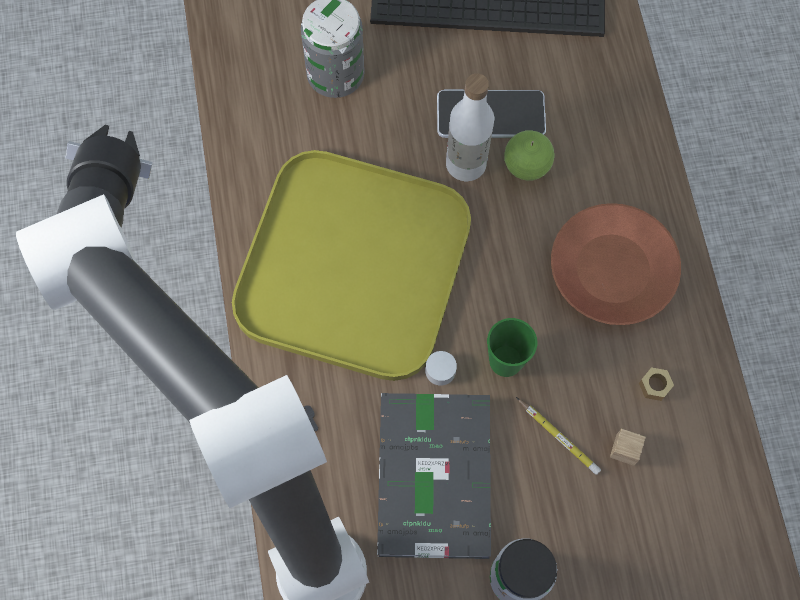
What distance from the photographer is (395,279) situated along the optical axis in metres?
1.663

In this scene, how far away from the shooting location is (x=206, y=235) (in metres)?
2.662

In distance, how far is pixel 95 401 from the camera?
2533mm

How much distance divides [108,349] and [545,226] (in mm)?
1239

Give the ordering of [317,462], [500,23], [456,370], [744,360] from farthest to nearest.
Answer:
[744,360]
[500,23]
[456,370]
[317,462]

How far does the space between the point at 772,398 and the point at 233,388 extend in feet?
5.808

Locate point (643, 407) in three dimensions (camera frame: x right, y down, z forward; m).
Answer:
(0.333, 0.147, 1.607)

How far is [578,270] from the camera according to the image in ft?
5.473

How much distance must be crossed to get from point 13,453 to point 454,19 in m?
1.371

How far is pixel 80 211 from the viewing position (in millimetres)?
1190

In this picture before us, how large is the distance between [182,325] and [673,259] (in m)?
0.808

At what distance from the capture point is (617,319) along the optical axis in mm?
1627

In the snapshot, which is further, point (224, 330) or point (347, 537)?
point (224, 330)

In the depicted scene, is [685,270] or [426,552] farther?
[685,270]

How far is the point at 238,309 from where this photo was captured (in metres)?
1.646

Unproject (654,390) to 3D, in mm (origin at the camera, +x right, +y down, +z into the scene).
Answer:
(345, 123, 1594)

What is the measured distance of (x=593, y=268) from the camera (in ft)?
5.477

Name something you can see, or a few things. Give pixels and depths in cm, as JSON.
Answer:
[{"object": "cup", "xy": [510, 346], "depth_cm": 162.9}, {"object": "tray", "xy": [352, 265], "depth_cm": 166.9}]
